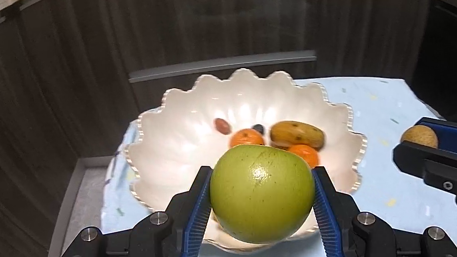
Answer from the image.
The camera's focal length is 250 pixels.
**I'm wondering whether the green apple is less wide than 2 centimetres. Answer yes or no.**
No

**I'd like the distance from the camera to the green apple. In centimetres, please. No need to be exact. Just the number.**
9

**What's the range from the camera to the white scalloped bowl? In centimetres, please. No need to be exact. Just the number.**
34

